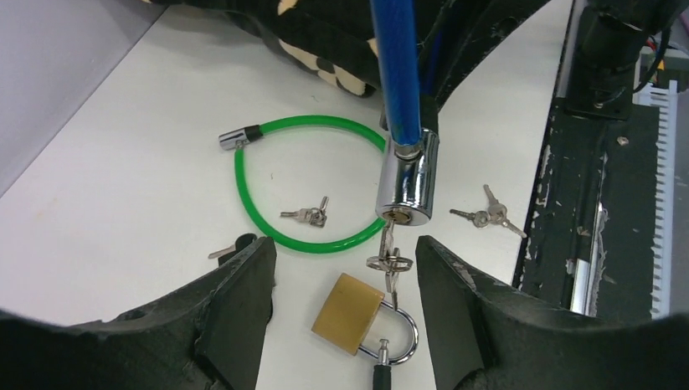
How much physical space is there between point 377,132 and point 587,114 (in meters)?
0.255

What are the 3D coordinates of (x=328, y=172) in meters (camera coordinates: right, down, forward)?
(-0.020, -0.028, 0.461)

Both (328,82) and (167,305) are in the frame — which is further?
(328,82)

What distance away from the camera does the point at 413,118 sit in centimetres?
12.8

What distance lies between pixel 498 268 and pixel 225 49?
1.777ft

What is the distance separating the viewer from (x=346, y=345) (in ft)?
1.136

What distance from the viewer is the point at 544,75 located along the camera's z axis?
476mm

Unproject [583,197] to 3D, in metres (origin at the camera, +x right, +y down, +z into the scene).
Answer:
(0.260, 0.002, 0.387)

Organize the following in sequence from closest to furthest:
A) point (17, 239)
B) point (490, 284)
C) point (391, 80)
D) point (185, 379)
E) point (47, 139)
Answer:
1. point (185, 379)
2. point (490, 284)
3. point (391, 80)
4. point (17, 239)
5. point (47, 139)

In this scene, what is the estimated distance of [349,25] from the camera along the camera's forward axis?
0.404 metres

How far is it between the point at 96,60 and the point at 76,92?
0.069 meters

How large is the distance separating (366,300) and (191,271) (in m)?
0.214

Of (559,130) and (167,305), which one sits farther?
(559,130)

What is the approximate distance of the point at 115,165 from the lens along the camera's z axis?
0.533m

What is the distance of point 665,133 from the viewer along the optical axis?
15.93 inches

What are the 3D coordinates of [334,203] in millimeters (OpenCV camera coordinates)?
(-12, 11, 439)

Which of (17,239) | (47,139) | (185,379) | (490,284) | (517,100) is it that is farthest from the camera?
(47,139)

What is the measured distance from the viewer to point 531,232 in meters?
0.381

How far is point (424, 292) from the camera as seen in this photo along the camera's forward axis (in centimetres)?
13.3

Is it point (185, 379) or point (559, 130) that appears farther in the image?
point (559, 130)

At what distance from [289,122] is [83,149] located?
0.335m

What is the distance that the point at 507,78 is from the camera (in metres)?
0.483

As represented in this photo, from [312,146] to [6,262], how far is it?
434 mm
